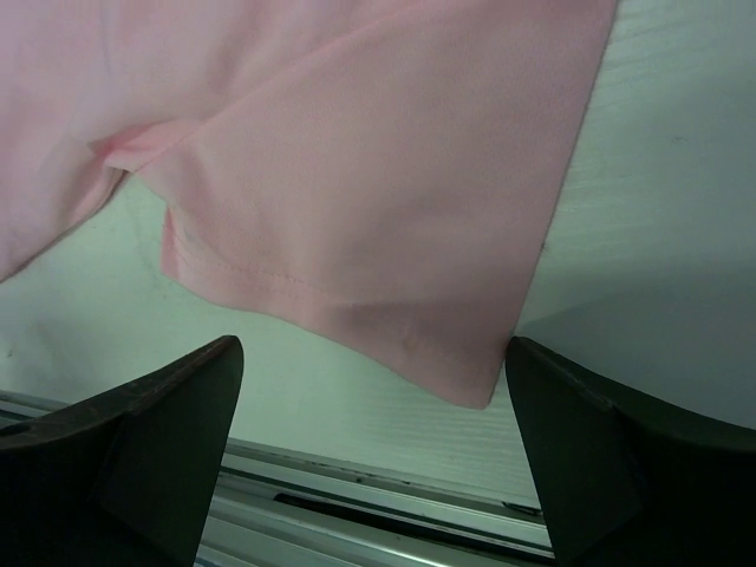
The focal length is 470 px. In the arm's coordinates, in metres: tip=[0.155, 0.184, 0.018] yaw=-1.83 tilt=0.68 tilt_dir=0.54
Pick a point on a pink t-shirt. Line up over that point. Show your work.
Pink t-shirt: pixel (356, 160)
Spot straight below the gripper: (394, 316)
Error right in the image ~ -0.016 m
Error up in the image ~ 0.052 m
Image right, in the arm's axes = (cos(yaw), sin(yaw)) = (cos(-1.83), sin(-1.83)) = (-0.256, -0.967)
Image up, in the arm's axes = (-sin(yaw), cos(yaw)) = (0.967, -0.256)
Move = error right * image right + error up * image up = -0.016 * (-0.256, -0.967) + 0.052 * (0.967, -0.256) = (0.054, 0.002) m
Target = tip + move = (0.155, 0.184) + (0.054, 0.002) = (0.209, 0.186) m
Length of the move = sqrt(0.054**2 + 0.002**2) = 0.054 m
Lined up already (within 0.02 m)? 0.054 >= 0.02, so no
